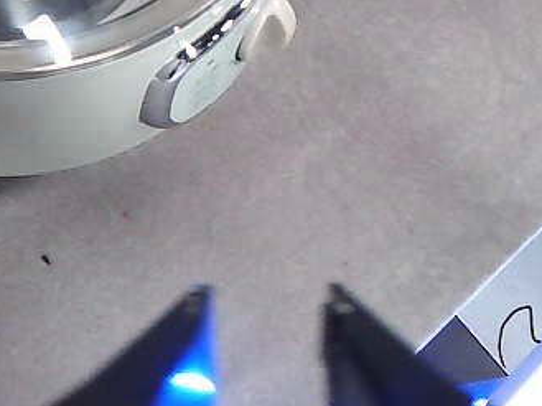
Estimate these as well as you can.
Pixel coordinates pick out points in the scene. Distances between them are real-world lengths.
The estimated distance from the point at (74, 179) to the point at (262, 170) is 4 inches.
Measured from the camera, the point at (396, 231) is 16 inches away.
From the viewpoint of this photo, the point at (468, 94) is 17 inches away.
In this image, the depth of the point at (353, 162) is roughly 16 inches.
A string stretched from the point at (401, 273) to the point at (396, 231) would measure 1 inch.
